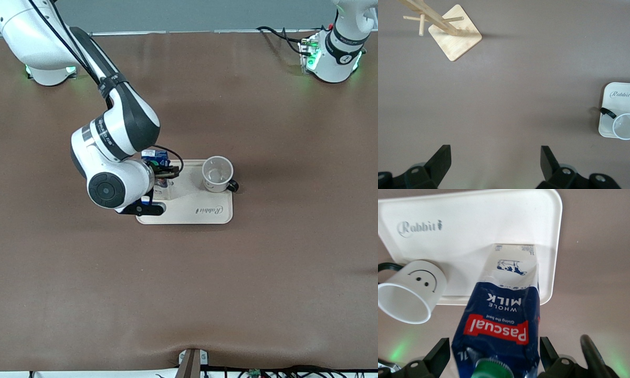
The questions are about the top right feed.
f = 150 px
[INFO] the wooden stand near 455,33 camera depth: 574 millimeters.
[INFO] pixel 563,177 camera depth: 99 millimeters.
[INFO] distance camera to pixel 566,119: 618 millimeters.
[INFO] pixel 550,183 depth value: 91 millimeters.
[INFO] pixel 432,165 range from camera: 115 millimeters.
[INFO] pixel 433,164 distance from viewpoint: 117 millimeters.
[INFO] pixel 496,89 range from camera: 622 millimeters.
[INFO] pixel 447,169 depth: 140 millimeters.
